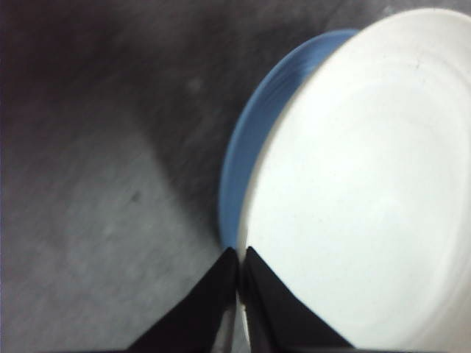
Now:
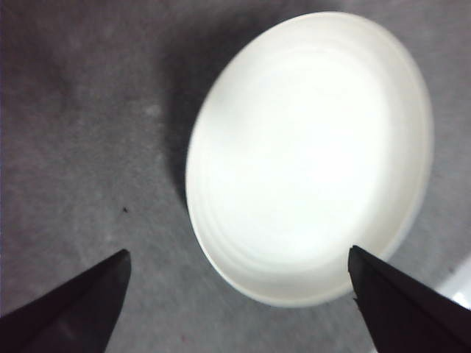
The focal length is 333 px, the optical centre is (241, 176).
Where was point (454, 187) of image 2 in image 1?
hidden
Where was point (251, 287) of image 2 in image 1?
hidden
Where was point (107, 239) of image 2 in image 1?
[105, 232]
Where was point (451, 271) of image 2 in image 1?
hidden
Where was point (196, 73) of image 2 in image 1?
[246, 55]
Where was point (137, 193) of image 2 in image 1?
[155, 179]
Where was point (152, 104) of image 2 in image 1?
[195, 77]
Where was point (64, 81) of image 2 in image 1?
[100, 20]
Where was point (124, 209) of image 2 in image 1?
[134, 197]
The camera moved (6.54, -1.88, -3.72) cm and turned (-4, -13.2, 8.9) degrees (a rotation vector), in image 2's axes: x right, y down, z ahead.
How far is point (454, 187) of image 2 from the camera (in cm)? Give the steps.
In image 1: hidden, so can't triangulate
Depth ≈ 33.0 cm
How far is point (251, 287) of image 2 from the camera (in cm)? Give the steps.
In image 1: hidden, so can't triangulate
Depth ≈ 24.7 cm
